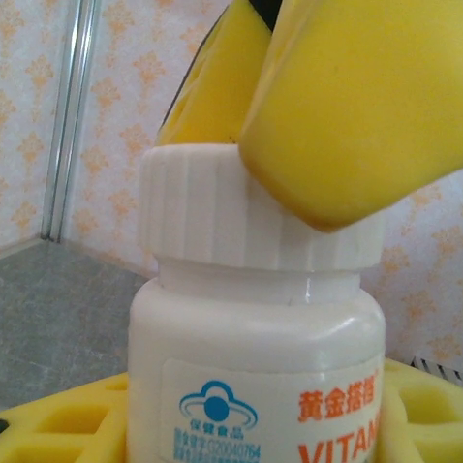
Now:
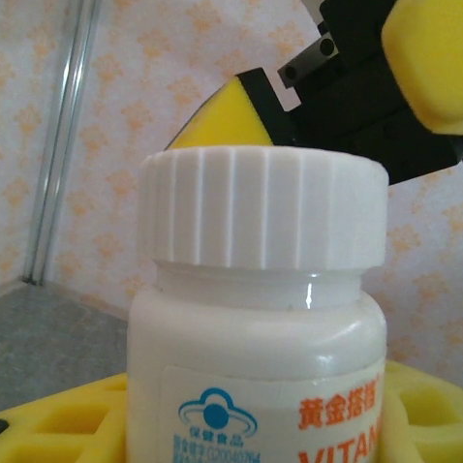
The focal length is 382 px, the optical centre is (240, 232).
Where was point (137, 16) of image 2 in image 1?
out of view
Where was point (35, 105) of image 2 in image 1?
[46, 57]
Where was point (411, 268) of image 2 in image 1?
[430, 222]
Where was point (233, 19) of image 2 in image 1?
out of view
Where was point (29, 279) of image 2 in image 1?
[47, 236]
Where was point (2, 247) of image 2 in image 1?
[19, 203]
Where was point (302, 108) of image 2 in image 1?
moved
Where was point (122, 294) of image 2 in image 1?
[138, 251]
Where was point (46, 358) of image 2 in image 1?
[66, 307]
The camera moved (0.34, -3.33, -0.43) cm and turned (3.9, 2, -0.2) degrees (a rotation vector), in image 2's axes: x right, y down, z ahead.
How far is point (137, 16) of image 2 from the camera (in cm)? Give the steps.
Same point in image 1: out of view, so can't triangulate
Depth by eye ≈ 62.8 cm
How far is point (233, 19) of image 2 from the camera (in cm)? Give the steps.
Same point in image 1: out of view, so can't triangulate
Depth by eye ≈ 60.6 cm
